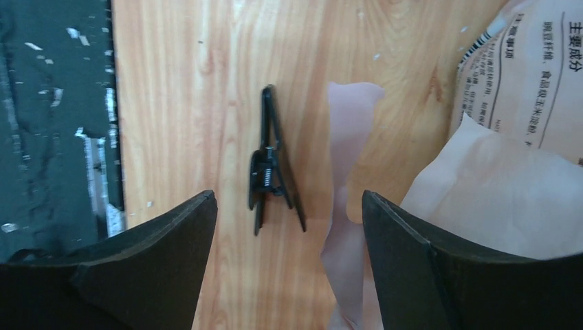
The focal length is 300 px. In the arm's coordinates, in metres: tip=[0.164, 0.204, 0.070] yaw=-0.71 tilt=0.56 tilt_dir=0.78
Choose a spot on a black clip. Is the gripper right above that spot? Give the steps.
Black clip: pixel (270, 161)
Going straight down, the gripper lands at: (276, 179)
Offset right in the image ≈ -0.003 m
Offset up in the image ≈ 0.010 m
Image right, in the arm's axes = (cos(yaw), sin(yaw)) = (cos(-0.71), sin(-0.71)) = (0.758, -0.652)
Image up, in the arm's axes = (-sin(yaw), cos(yaw)) = (0.652, 0.758)
Move = offset right · image right + offset up · image up = -0.003 · (0.758, -0.652) + 0.010 · (0.652, 0.758) = (0.004, 0.010) m
Goal = tip + move = (0.164, 0.204) + (0.004, 0.010) = (0.168, 0.214) m
Distance to move = √(0.004² + 0.010²) = 0.011 m
Lined up (within 0.02 m)? 0.011 < 0.02, so yes
